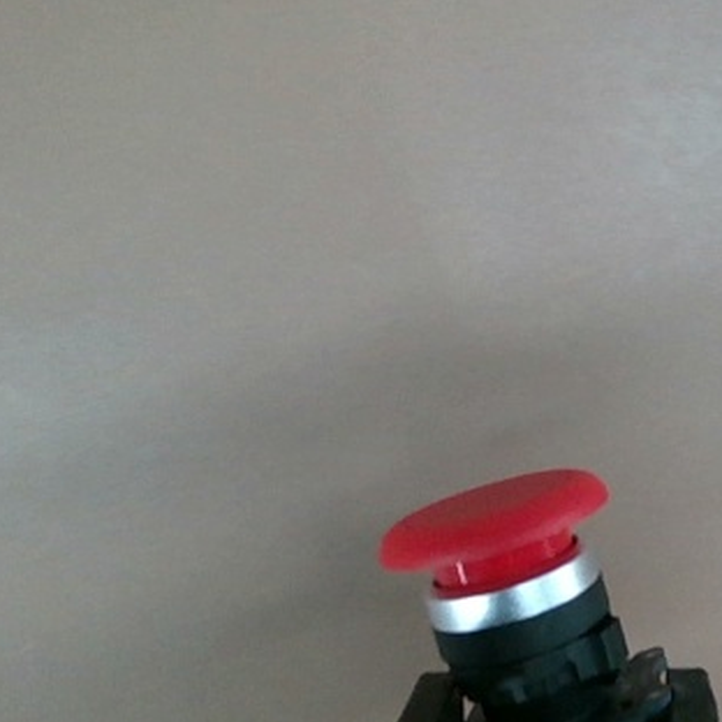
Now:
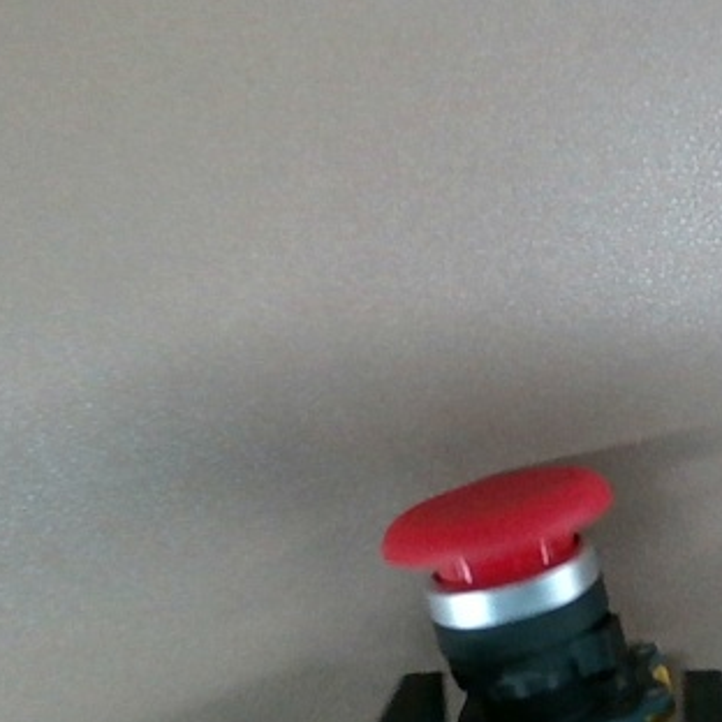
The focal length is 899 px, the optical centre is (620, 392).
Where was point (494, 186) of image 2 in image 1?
out of view
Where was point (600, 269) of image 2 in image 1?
out of view
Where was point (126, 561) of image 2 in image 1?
[568, 275]
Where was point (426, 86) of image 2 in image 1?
out of view
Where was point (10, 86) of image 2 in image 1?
[514, 14]
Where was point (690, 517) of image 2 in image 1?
out of view
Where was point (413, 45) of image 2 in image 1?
out of view
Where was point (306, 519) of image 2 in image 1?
[666, 251]
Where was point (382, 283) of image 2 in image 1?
[711, 122]
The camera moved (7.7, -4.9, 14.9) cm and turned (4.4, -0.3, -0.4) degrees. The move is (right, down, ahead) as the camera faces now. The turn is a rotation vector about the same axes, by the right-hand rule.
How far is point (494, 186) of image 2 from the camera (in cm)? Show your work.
Same point in image 1: out of view, so can't triangulate
Estimated depth ~ 16.3 cm
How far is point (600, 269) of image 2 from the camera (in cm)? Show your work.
Same point in image 1: out of view, so can't triangulate
Estimated depth ~ 16.5 cm
